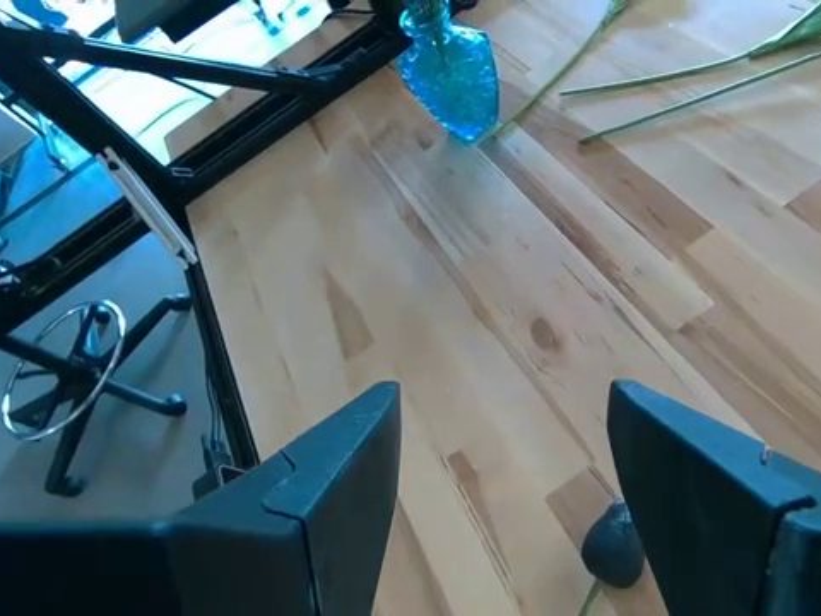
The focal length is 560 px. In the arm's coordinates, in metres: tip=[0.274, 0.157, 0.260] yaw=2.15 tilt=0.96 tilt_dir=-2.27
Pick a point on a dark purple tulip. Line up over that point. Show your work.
Dark purple tulip: at (611, 544)
Where the gripper would land: (657, 560)
Gap right in the picture ≈ -0.021 m
Gap up in the picture ≈ 0.006 m
Picture right, in the arm's axes = (cos(yaw), sin(yaw)) = (cos(2.15), sin(2.15)) = (-0.547, 0.837)
Picture up, in the arm's axes = (-sin(yaw), cos(yaw)) = (-0.837, -0.547)
Move = gap right × picture right + gap up × picture up = -0.021 × (-0.547, 0.837) + 0.006 × (-0.837, -0.547) = (0.006, -0.021) m
Goal = tip + move = (0.274, 0.157) + (0.006, -0.021) = (0.280, 0.136) m
Distance to move = √(0.006² + (-0.021)²) = 0.022 m
Lined up to begin with (within 0.02 m)? 0.022 ≥ 0.02, so no
